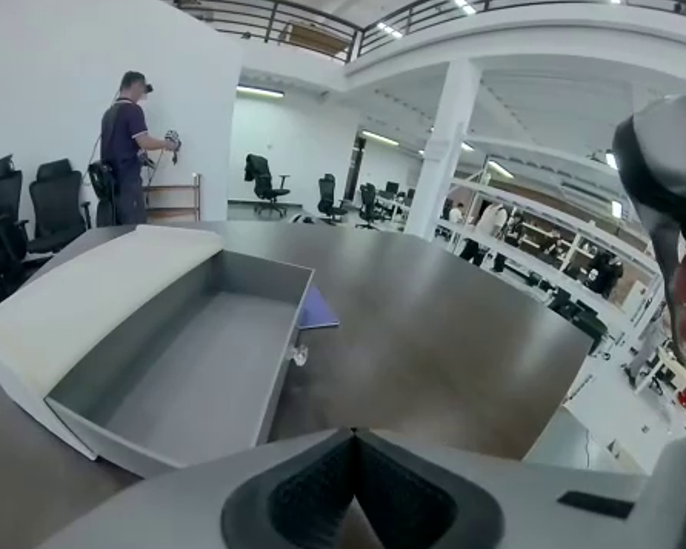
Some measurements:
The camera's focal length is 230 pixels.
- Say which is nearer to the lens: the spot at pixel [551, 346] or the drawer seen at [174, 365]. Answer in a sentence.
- Between the spot at pixel [551, 346] and the drawer seen at [174, 365], the lens is nearest to the drawer seen at [174, 365].
